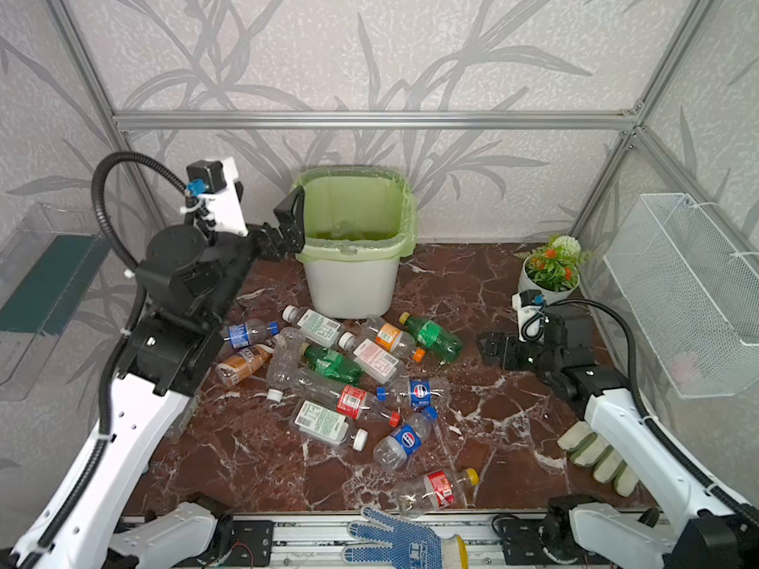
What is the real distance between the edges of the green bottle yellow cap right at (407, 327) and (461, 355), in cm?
13.8
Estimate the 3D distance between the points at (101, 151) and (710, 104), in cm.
127.3
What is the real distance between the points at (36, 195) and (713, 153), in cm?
126.7
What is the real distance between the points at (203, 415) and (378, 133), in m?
0.762
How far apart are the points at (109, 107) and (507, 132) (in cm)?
92.5
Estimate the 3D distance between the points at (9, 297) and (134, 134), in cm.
49.4
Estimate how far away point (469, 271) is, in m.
1.182
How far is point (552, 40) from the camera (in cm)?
86.7
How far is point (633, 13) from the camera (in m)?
0.829
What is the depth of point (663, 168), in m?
0.899
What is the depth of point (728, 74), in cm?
76.6
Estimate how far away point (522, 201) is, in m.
1.185
